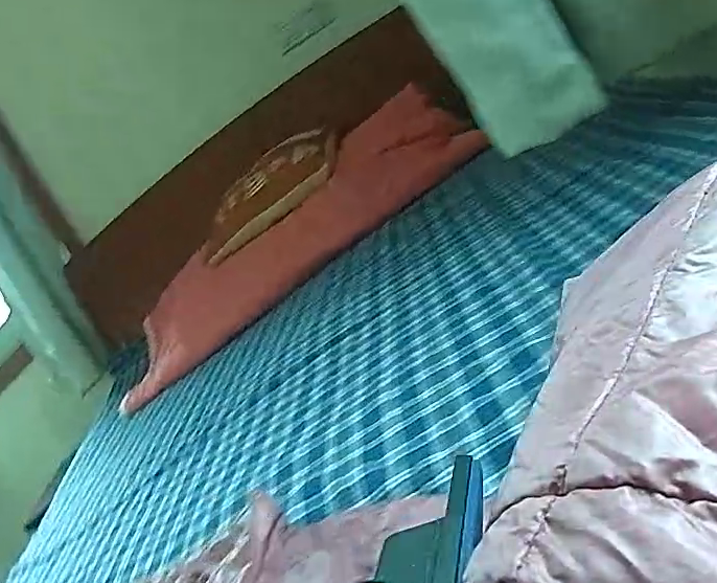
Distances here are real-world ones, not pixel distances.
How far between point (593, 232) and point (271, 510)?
15.97 inches

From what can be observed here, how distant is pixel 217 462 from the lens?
801 mm

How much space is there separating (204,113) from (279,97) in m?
0.26

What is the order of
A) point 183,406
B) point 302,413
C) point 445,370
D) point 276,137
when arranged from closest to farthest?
point 445,370, point 302,413, point 183,406, point 276,137

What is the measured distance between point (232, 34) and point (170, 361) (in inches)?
39.21

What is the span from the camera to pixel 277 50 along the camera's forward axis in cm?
183.2

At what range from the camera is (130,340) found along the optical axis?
77.54 inches

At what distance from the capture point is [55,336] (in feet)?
6.02

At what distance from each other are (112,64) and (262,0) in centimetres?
51.4

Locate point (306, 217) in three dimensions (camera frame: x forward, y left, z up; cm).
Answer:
(142.8, 11.7, 16.3)

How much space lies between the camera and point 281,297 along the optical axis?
1369 millimetres

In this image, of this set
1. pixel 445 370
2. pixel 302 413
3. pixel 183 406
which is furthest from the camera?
pixel 183 406

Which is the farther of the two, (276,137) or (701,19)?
(276,137)

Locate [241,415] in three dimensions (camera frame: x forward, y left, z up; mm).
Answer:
(886, 167, -169)

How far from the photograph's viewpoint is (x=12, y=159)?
1.89 metres

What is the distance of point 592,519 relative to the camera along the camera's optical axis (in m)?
0.07

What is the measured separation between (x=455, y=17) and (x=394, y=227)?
567mm

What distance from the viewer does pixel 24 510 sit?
2.24 m

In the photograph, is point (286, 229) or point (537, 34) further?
point (286, 229)

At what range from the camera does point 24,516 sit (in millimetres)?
2243

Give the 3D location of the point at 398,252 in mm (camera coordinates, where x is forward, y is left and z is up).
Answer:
(1055, -65, 63)

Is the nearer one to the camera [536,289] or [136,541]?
[536,289]

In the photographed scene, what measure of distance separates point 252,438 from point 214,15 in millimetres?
1480
